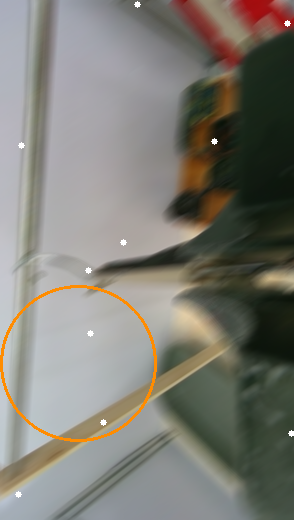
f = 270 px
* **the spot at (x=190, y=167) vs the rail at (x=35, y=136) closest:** the rail at (x=35, y=136)
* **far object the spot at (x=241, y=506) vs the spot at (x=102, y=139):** the spot at (x=241, y=506)
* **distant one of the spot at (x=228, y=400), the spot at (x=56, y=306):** the spot at (x=228, y=400)
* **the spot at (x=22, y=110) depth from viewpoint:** 463 mm
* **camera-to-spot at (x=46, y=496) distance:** 675 mm
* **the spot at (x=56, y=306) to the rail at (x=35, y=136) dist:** 456 mm
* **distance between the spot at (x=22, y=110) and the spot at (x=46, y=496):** 881 mm
